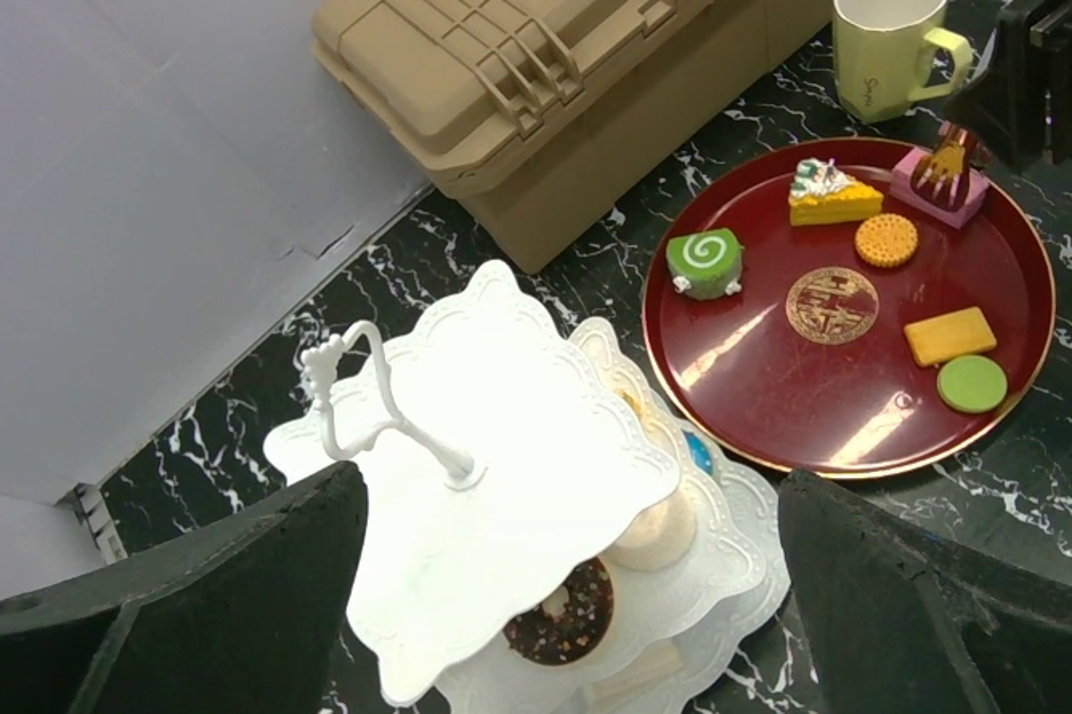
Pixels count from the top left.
Q: With a gradient filter shading the upper part of the frame, which of the pink cake seen at <955, 217> or the green disc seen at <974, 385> receives heavier shading?
A: the pink cake
Q: If objects in the photo were listed from top to bottom, which of the green disc or the yellow cake seen at <832, 199> would come earlier?
A: the yellow cake
